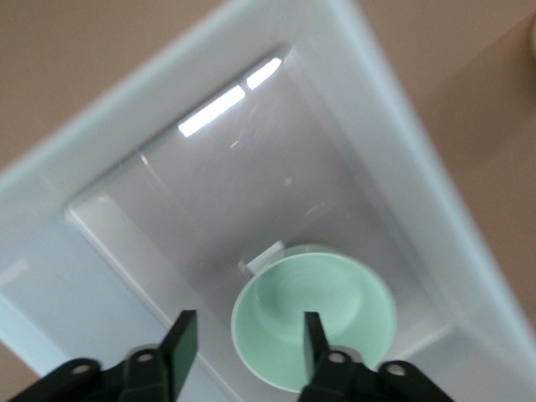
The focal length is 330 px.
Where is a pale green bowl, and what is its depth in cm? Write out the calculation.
Pixel: (307, 278)
Opposite edges: (233, 339), (388, 290)
Span in the image = √((388 - 233)² + (339 - 290)²) = 163 px
Physical span ≈ 13.1 cm
Depth = focal length · physical span / span in the image = 330 · 13.1 / 163 = 26.5 cm
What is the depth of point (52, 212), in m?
0.256
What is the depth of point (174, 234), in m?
0.273
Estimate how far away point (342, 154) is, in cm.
26.3
